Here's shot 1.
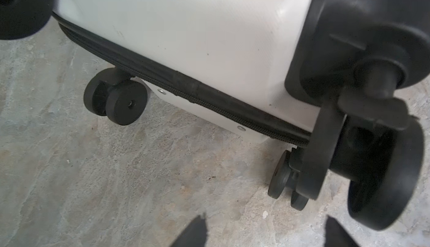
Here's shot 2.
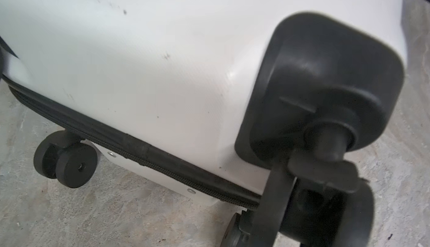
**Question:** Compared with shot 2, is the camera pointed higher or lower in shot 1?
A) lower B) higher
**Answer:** A)

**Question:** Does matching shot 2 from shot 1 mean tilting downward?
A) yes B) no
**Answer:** B)

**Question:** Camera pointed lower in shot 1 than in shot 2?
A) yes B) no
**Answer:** A)

